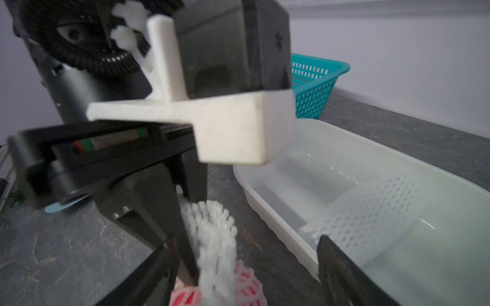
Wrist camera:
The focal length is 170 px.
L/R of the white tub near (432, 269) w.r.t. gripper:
Right
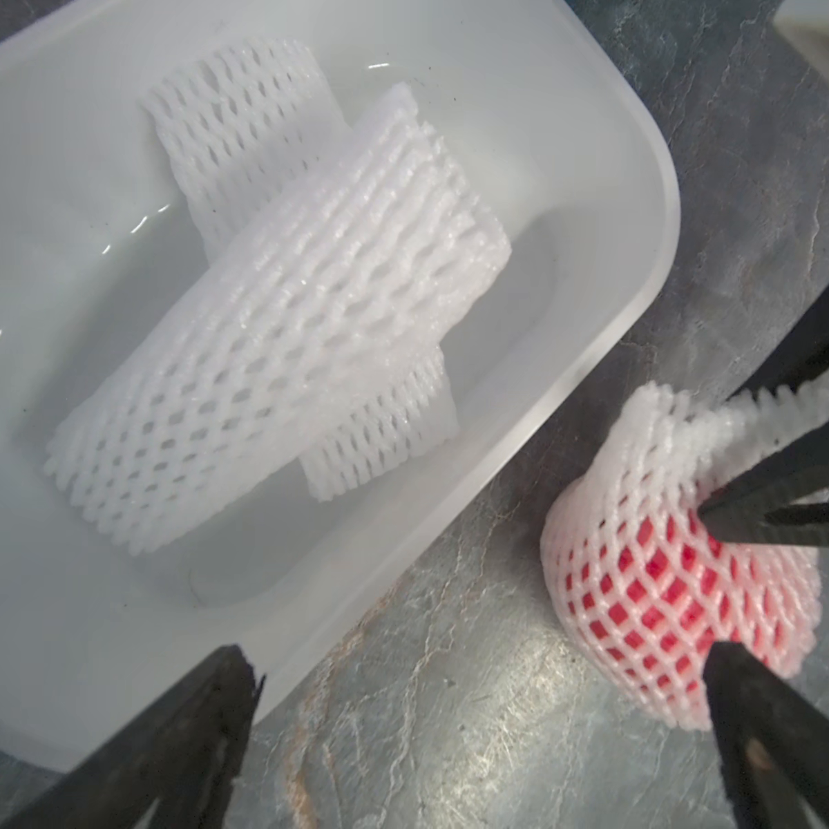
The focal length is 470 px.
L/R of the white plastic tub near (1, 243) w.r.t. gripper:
Left
